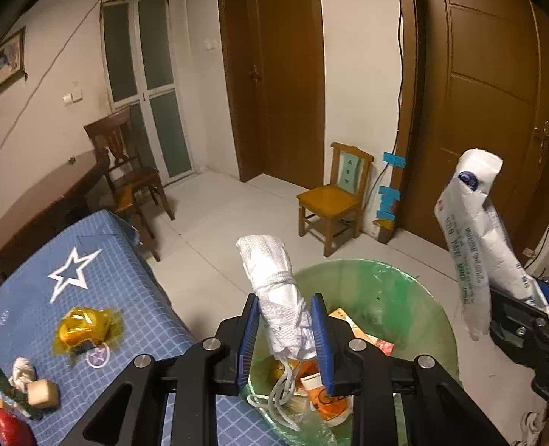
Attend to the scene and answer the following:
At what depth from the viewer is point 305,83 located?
1323 millimetres

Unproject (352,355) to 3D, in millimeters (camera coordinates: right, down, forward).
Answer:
(27, 45, 67)

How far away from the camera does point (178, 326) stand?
0.755ft

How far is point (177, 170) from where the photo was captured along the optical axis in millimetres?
2216

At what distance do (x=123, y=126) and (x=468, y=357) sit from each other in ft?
8.736

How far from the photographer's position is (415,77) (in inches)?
28.44

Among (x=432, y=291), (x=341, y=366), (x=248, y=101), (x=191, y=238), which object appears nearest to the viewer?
(x=341, y=366)

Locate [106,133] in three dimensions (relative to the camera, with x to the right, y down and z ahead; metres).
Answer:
(-1.312, -0.726, 1.362)

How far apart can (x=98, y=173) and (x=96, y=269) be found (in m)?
0.864

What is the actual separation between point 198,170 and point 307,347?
247.1 cm

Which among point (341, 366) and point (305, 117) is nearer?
point (341, 366)

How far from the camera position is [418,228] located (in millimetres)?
1265

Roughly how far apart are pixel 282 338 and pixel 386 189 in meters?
1.161

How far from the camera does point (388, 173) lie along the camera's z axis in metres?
1.055

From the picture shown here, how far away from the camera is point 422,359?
5.6cm

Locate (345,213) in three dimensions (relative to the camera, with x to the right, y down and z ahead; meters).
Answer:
(0.354, -0.050, 1.134)

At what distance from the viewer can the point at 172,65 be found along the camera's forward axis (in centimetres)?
164.7

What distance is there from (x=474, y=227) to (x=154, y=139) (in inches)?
92.73

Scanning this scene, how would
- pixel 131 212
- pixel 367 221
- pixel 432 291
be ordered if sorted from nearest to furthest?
1. pixel 432 291
2. pixel 131 212
3. pixel 367 221

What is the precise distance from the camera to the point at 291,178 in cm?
189.1

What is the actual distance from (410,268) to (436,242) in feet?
1.059
